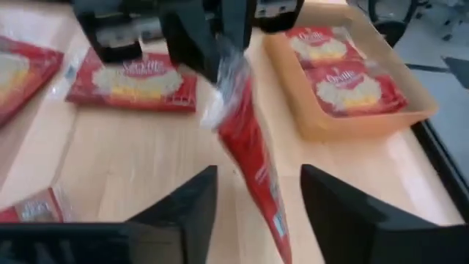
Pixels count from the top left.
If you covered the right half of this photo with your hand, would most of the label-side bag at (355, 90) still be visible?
no
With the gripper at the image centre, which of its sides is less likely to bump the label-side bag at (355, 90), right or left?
left
